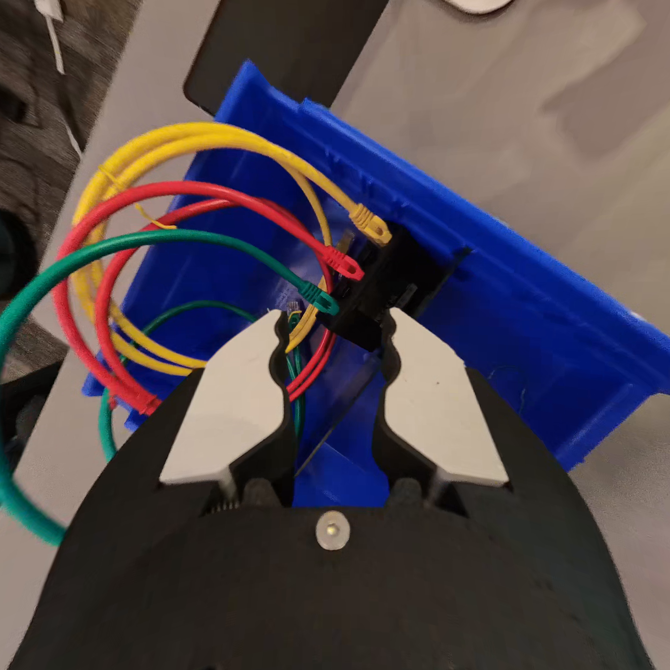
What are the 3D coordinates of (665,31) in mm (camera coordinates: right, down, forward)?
(220, -202, 187)

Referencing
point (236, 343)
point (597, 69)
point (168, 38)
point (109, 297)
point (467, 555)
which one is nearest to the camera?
point (467, 555)

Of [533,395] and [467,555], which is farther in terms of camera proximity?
[533,395]

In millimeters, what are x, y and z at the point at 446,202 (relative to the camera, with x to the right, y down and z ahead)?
(53, -62, 132)

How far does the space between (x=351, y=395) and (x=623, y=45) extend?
30.3 cm

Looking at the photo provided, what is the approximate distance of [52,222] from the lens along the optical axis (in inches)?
43.31

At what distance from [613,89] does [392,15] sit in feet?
0.55

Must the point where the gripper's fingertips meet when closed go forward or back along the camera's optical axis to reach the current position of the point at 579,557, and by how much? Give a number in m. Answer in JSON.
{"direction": "back", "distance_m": 0.094}

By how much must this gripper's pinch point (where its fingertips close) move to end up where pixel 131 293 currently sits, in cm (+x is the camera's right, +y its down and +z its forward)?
(-11.8, -1.4, 2.0)

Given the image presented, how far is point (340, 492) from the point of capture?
9.03 inches

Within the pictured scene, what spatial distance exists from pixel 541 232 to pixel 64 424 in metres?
0.58

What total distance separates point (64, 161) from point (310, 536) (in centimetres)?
158.2

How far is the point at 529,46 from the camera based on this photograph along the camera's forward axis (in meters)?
0.20

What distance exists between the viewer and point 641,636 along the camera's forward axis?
0.25 metres

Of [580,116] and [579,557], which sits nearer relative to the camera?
[579,557]

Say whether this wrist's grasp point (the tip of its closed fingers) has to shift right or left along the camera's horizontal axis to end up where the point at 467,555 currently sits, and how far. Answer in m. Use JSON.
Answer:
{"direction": "right", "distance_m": 0.021}

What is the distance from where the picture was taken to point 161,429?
7.1 cm

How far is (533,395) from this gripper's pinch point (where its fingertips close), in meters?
0.20

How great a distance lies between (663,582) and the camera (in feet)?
0.79

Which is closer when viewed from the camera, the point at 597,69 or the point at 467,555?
the point at 467,555

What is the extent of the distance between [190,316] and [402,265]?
0.536 ft

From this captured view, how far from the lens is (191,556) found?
4.6 centimetres

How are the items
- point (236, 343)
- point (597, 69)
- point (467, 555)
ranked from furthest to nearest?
point (597, 69) → point (236, 343) → point (467, 555)

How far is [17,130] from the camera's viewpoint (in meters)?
1.06

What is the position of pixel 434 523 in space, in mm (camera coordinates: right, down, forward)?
(18, 33, 50)

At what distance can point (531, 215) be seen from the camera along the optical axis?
0.707ft

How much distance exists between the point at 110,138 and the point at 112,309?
0.703 feet
